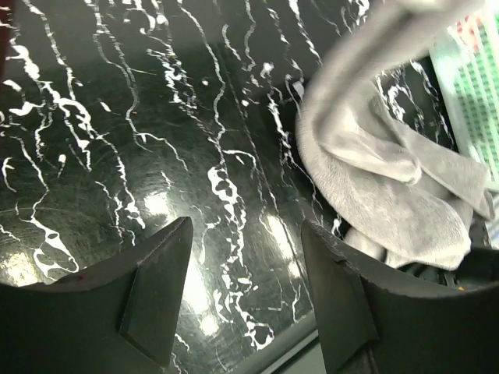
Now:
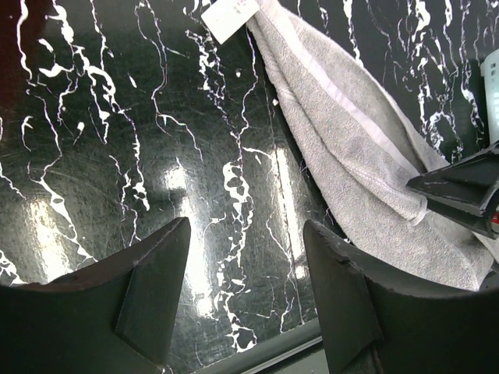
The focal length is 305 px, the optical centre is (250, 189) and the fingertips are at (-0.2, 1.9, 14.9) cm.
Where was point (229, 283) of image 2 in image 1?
[236, 283]
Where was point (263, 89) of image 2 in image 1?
[232, 93]
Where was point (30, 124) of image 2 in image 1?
[10, 165]
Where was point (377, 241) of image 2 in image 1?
[368, 214]
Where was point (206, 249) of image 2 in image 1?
[207, 255]
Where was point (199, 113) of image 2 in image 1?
[175, 125]
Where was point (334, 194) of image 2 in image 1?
[325, 178]
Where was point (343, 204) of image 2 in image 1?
[334, 186]
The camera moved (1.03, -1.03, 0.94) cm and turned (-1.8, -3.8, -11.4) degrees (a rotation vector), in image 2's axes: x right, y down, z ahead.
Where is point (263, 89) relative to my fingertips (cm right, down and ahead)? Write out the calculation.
Same point in image 1: (232, 93)
Lens distortion: small, but the parallax is too slight for a reliable depth
Estimated depth ≈ 32.0 cm
Right of the camera = (x − centre x) × depth ÷ focal length = (263 − 250) × 32.0 ÷ 305 = 1.4 cm
Down from the camera = (y − centre y) × depth ÷ focal length = (89 − 189) × 32.0 ÷ 305 = -10.5 cm
Offset = (right, down, depth) − fingertips = (1.4, -10.5, 32.0) − (-0.2, 1.9, 14.9) = (1.6, -12.4, 17.1) cm
Between the fingers? no
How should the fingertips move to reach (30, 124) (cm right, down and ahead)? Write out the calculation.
Same point in image 1: (10, 165)
Lens distortion: small
Without the rotation = (10, 165) rotated by (1.8, 3.8, 11.4) degrees = (50, 114)
Parallax in x = 50 − 30 = 20 px
Pixels from centre = 50 − 250 = -200 px
Depth = (focal length × move right − pixels from centre × move ahead) ÷ parallax = (305 × 1.03 − (-200) × 0.94) ÷ 20 = (314.15 − (-188)) ÷ 20 = 502.15 ÷ 20 = 25.1 cm
Right of the camera ≈ -18.4 cm
Down from the camera ≈ -5.5 cm
Offset = (right, down, depth) − fingertips = (-18.4, -5.5, 25.1) − (-0.2, 1.9, 14.9) = (-18.2, -7.4, 10.2) cm
Between the fingers? no
